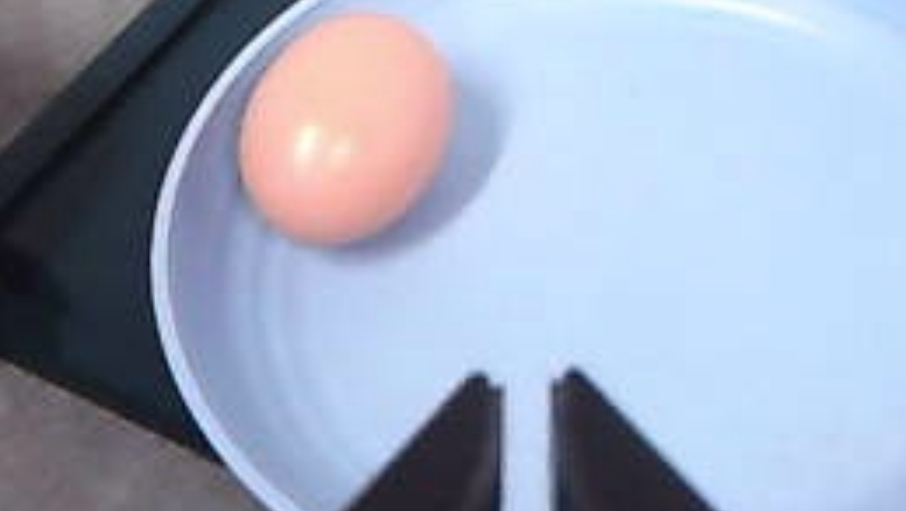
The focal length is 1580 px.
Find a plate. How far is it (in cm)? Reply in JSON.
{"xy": [764, 180], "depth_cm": 35.8}
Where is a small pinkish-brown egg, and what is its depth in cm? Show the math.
Location: (344, 127)
Opposite edges: (261, 212), (429, 44)
Span in the image = √((429 − 261)² + (212 − 44)²) = 238 px
True span ≈ 5.2 cm
Distance from the camera = focal length × true span ÷ span in the image = 1580 × 5.2 ÷ 238 = 34.5 cm
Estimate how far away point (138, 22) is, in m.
0.405
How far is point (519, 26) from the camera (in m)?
0.391
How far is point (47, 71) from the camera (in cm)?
40.8
